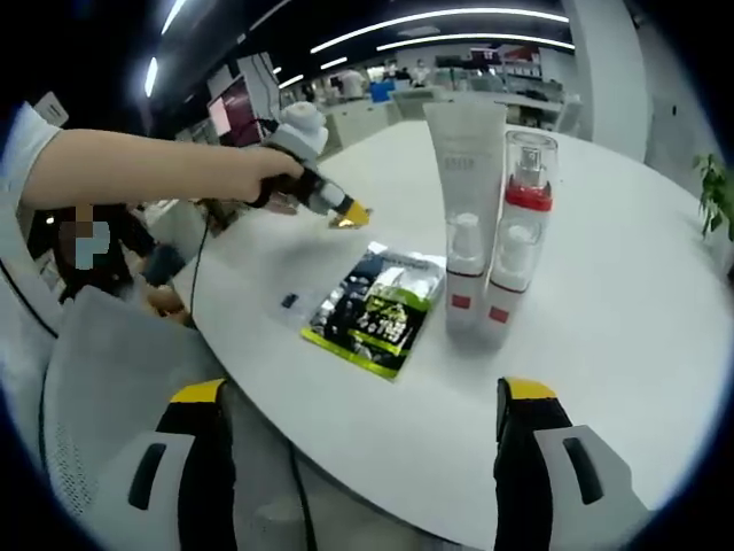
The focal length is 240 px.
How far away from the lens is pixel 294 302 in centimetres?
30.5

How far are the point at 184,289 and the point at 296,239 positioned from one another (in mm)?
282

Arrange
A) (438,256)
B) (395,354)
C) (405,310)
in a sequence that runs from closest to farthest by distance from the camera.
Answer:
1. (395,354)
2. (405,310)
3. (438,256)

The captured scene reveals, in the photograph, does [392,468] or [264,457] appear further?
[264,457]

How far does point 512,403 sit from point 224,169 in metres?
0.29

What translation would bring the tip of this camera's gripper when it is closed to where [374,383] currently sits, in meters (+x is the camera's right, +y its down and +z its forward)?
(-0.001, 0.042, 0.077)

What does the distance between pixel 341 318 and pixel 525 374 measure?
0.650 ft

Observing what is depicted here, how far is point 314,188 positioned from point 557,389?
1.139 ft

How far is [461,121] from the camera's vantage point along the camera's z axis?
0.13m

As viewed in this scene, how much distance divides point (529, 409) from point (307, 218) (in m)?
0.47

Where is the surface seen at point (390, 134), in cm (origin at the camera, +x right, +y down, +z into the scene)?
(10.8, -55.9, 84.3)

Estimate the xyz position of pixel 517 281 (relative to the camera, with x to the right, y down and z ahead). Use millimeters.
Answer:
(99, 4, 134)

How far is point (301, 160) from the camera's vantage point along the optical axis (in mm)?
273

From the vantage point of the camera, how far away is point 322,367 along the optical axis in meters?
0.23

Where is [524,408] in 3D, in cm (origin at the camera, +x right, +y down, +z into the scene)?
(6.2, 5.1, 6.8)

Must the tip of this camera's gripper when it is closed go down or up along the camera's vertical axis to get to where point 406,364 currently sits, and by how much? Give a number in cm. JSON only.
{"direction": "down", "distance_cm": 2.5}

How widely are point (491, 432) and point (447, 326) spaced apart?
11.0 centimetres

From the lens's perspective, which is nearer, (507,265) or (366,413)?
(507,265)

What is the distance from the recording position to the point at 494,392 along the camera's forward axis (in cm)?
16.7

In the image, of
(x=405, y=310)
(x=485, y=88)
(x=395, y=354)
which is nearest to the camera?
(x=395, y=354)

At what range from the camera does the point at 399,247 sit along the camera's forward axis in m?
0.33

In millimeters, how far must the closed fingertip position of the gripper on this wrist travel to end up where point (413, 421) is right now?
82

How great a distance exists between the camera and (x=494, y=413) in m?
0.15

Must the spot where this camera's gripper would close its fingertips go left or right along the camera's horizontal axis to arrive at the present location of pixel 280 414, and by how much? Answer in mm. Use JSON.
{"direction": "left", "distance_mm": 92}

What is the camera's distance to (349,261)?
0.34 m

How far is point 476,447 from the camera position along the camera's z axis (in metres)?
0.14
